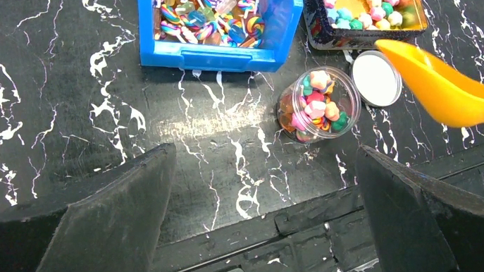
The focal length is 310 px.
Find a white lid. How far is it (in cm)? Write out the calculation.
Position in the image: (375, 75)
Edges: (362, 53), (390, 104)
Span in pixels = √((390 - 362)² + (104 - 53)²) = 58 px
Actual span ≈ 8.5 cm
Depth = focal length · actual span / span in pixels = 310 · 8.5 / 58 = 45.4 cm
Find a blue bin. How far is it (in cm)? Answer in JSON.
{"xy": [282, 3], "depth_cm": 32.1}
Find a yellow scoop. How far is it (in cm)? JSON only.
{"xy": [462, 103], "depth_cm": 24.6}
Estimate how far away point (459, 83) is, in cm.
26.9
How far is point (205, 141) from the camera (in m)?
0.347
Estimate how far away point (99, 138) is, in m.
0.312
